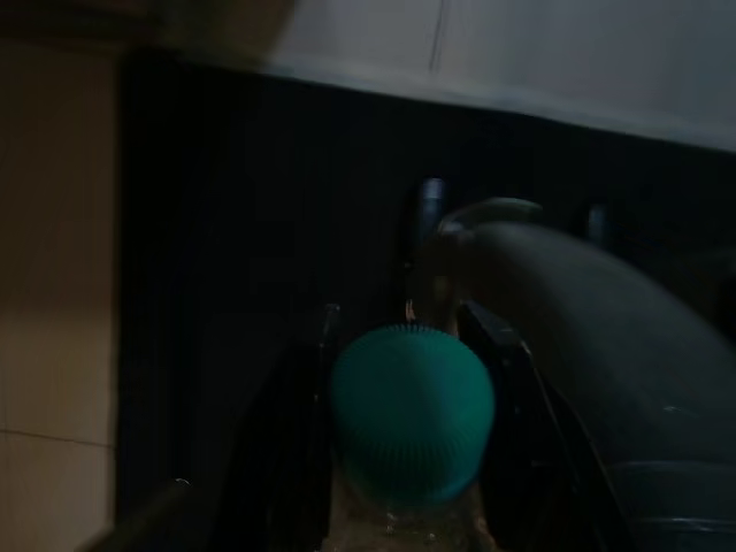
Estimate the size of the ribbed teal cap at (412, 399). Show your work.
Real size ≈ 2.9 cm
Opposite edges: (412, 326), (412, 505)
Size in the image = 505 - 326 = 179 px
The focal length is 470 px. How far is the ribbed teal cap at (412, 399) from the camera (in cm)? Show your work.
Depth = focal length · real size / size in the image = 470 · 2.9 / 179 = 7.6 cm
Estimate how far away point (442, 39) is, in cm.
58.5
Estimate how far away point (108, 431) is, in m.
0.68
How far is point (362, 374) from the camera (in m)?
0.07
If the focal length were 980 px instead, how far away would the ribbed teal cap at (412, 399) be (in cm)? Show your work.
Depth = focal length · real size / size in the image = 980 · 2.9 / 179 = 15.9 cm
